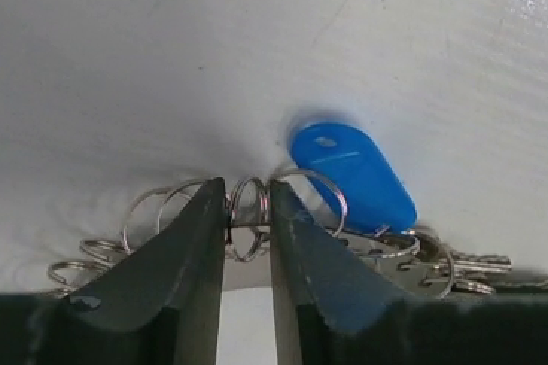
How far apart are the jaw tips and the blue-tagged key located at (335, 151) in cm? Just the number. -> 2.5
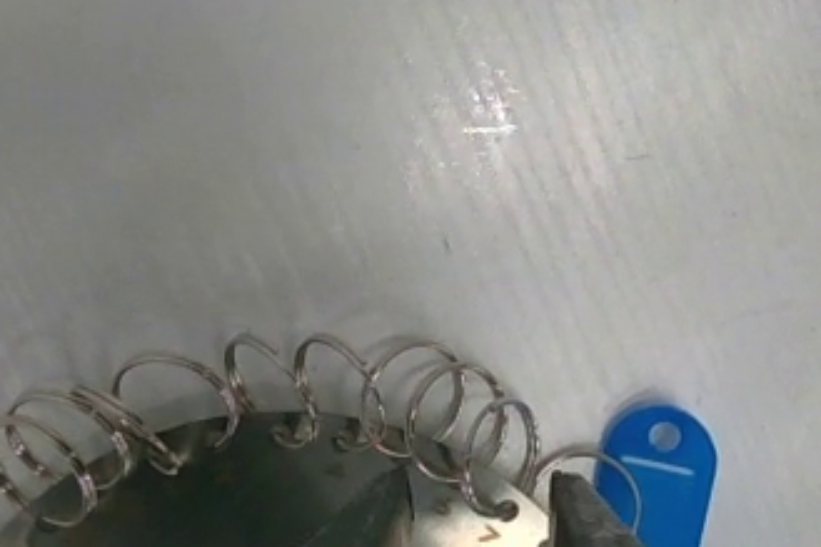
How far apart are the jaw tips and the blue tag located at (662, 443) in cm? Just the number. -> 5.6
